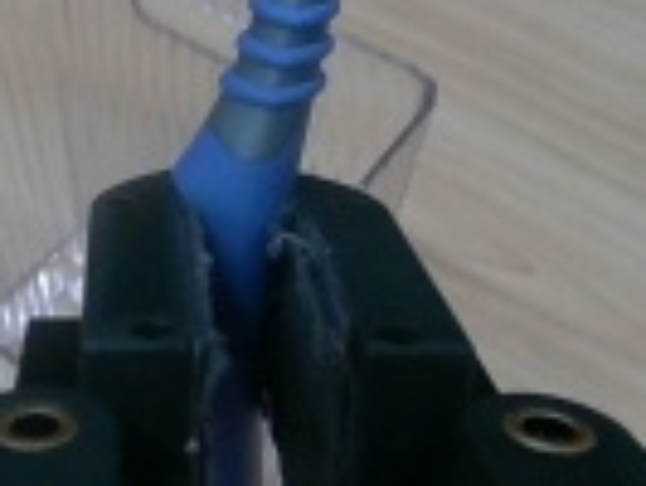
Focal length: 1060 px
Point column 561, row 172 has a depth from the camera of 36.2 cm.
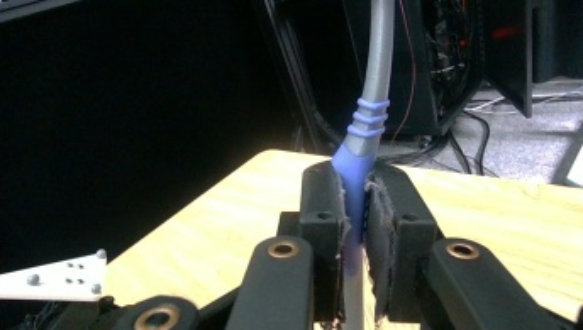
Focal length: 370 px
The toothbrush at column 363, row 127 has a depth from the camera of 9.5 cm.
